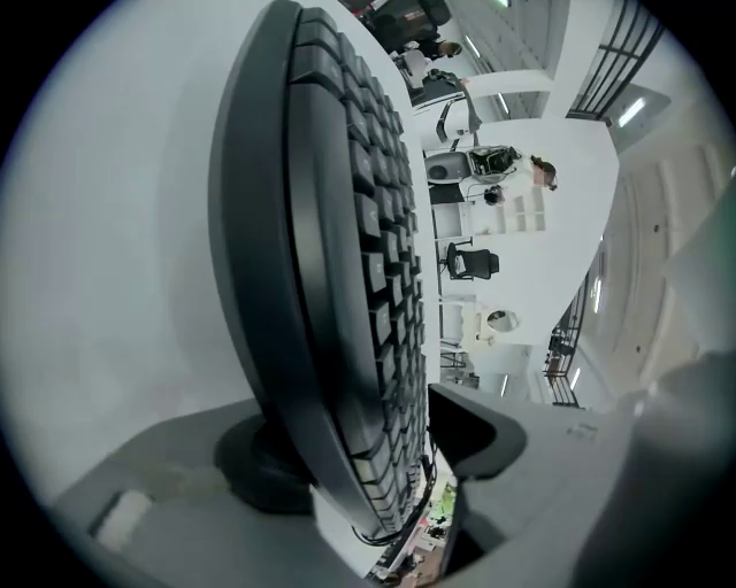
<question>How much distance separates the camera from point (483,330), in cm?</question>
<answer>Approximately 281 cm</answer>
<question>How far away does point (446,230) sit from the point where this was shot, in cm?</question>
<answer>Approximately 280 cm</answer>
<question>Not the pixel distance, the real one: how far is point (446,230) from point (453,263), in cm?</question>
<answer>Approximately 74 cm</answer>
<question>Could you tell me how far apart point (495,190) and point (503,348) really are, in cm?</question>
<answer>Approximately 473 cm</answer>
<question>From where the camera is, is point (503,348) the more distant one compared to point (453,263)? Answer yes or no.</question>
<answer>Yes</answer>
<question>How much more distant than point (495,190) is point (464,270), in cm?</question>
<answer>Approximately 132 cm</answer>
